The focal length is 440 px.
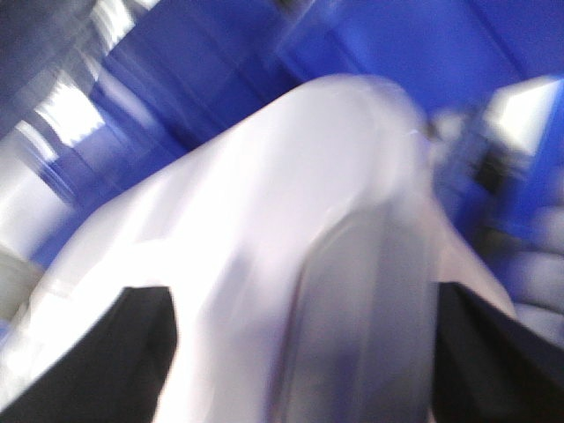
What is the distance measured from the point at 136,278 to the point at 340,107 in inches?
5.85

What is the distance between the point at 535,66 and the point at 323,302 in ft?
1.120

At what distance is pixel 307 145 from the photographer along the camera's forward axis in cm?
19.1

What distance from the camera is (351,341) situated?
114 mm

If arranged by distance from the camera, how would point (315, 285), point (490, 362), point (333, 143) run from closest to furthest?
point (490, 362) < point (315, 285) < point (333, 143)

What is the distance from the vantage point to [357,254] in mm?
132

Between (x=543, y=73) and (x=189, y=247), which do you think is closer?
(x=189, y=247)

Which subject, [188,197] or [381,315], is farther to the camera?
[188,197]

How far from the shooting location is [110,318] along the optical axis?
0.308 ft

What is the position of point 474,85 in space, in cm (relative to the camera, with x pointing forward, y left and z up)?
(41.1, -18.2, 10.3)

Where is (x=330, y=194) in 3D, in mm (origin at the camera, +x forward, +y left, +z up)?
(159, -18, 0)

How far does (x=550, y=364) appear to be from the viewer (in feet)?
0.237

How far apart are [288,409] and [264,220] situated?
0.248ft

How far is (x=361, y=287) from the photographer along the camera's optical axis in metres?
0.122

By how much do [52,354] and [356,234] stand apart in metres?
0.209

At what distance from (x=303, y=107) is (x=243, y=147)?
0.043 metres

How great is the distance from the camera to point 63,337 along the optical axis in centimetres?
25.6

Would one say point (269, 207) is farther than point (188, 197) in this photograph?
No

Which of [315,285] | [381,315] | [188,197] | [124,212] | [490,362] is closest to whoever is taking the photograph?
[490,362]

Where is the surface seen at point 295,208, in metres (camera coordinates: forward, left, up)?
(0.167, -0.006, -0.005)

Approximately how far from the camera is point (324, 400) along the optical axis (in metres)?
0.114

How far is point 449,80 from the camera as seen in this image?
42.2cm

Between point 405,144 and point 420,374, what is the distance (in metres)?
0.084
